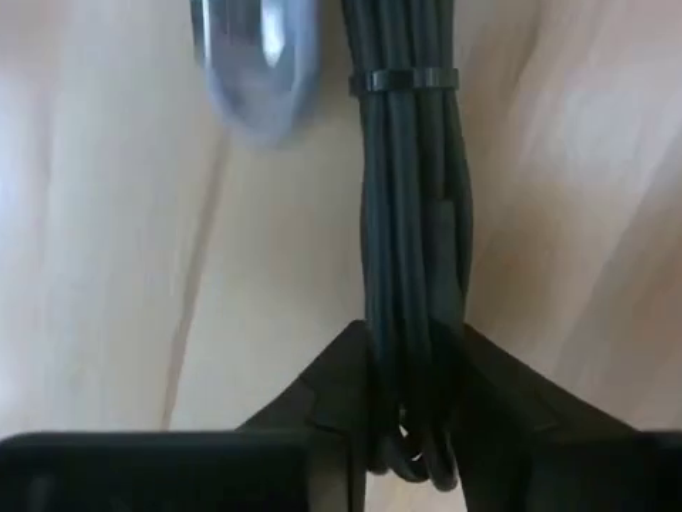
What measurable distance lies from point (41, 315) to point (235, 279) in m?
0.06

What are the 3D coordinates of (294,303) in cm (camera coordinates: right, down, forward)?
(-1.1, 1.2, 11.2)

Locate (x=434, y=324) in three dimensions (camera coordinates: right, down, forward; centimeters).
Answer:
(1.7, 1.3, 8.6)

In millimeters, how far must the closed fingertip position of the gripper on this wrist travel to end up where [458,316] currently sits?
24

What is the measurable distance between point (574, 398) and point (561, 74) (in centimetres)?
6.0

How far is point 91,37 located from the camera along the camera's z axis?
0.333 feet

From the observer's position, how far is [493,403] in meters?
0.07

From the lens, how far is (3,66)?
107 millimetres

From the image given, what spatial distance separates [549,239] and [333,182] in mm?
48

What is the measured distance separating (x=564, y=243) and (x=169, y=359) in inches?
4.02

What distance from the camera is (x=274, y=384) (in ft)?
0.40

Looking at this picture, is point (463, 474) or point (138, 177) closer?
point (463, 474)

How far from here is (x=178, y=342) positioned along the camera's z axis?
0.401 ft

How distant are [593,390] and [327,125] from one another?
86 millimetres

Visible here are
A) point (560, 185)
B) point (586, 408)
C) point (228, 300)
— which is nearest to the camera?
point (586, 408)

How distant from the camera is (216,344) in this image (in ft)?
0.40

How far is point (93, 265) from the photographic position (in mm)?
120

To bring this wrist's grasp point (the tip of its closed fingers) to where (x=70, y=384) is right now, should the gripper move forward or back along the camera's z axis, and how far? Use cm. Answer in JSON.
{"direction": "forward", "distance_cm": 2.5}

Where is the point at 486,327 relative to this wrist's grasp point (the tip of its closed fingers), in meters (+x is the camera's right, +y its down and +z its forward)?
(0.018, -0.003, -0.003)

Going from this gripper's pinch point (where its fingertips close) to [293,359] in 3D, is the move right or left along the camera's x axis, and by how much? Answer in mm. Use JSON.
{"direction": "left", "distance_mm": 27}

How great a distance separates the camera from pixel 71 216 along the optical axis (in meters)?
0.12

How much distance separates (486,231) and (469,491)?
0.05 m

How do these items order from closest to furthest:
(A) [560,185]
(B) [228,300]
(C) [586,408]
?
(C) [586,408], (A) [560,185], (B) [228,300]

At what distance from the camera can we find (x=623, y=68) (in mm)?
84

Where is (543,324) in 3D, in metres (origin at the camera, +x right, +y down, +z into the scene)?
(0.046, 0.016, 0.103)

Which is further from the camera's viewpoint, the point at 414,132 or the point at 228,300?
the point at 228,300

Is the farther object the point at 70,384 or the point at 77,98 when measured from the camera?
the point at 70,384
